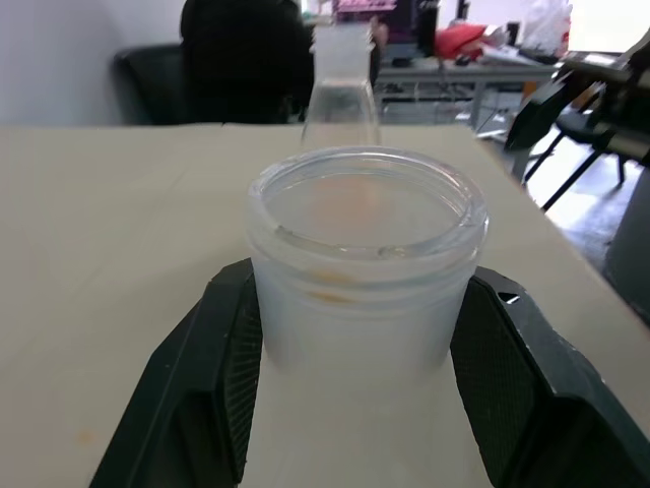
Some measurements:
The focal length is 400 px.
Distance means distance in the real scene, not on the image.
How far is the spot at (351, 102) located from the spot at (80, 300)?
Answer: 23.6 centimetres.
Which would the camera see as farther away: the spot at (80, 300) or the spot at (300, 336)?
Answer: The spot at (80, 300).
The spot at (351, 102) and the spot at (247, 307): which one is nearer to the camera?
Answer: The spot at (247, 307).
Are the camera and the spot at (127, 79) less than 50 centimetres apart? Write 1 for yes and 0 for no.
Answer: 0
